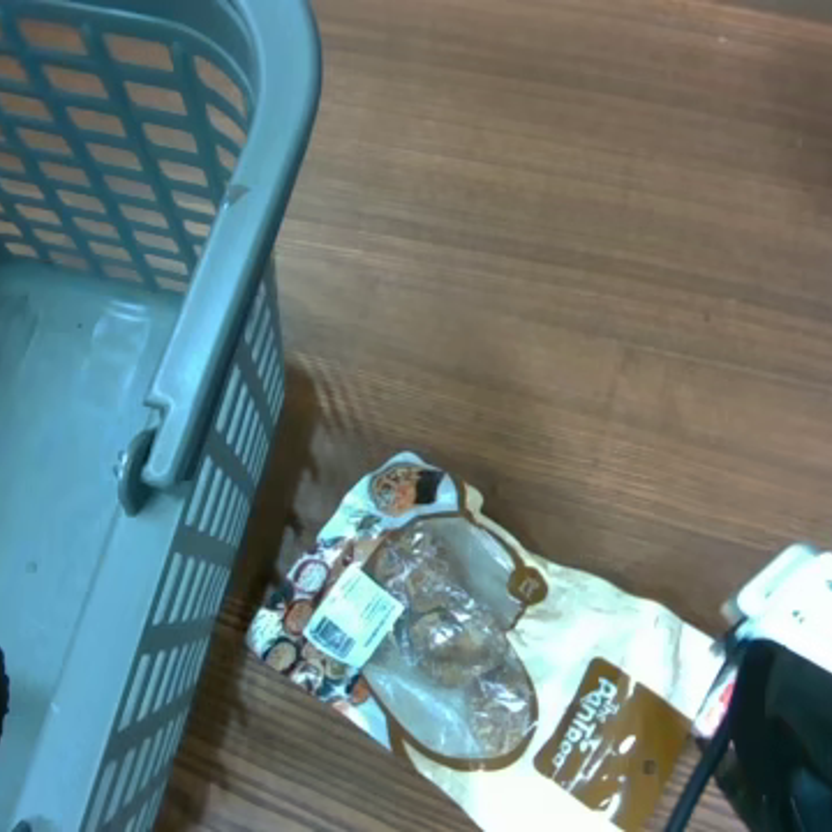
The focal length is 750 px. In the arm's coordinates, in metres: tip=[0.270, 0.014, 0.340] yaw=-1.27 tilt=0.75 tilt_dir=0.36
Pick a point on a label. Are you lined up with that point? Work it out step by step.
Label: pixel (354, 615)
Spot straight below the gripper: (390, 652)
Offset right in the image ≈ -0.020 m
Offset up in the image ≈ 0.020 m
Image right, in the arm's axes = (cos(yaw), sin(yaw)) = (cos(-1.27), sin(-1.27)) = (0.296, -0.955)
Image up, in the arm's axes = (-sin(yaw), cos(yaw)) = (0.955, 0.296)
Move = offset right × image right + offset up × image up = -0.020 × (0.296, -0.955) + 0.020 × (0.955, 0.296) = (0.013, 0.025) m
Target = tip + move = (0.270, 0.014) + (0.013, 0.025) = (0.283, 0.039) m
Distance to move = √(0.013² + 0.025²) = 0.028 m
Lined up (within 0.02 m)? 0.028 ≥ 0.02, so no
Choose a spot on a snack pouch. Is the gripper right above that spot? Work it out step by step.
Snack pouch: pixel (525, 678)
Spot straight below the gripper: (390, 652)
Offset right in the image ≈ 0.072 m
Offset up in the image ≈ -0.013 m
Image right, in the arm's axes = (cos(yaw), sin(yaw)) = (cos(-1.27), sin(-1.27)) = (0.296, -0.955)
Image up, in the arm's axes = (-sin(yaw), cos(yaw)) = (0.955, 0.296)
Move = offset right × image right + offset up × image up = 0.072 × (0.296, -0.955) + (-0.013) × (0.955, 0.296) = (0.009, -0.073) m
Target = tip + move = (0.270, 0.014) + (0.009, -0.073) = (0.279, -0.059) m
Distance to move = √(0.009² + (-0.073)²) = 0.074 m
Lined up (within 0.02 m)? 0.074 ≥ 0.02, so no
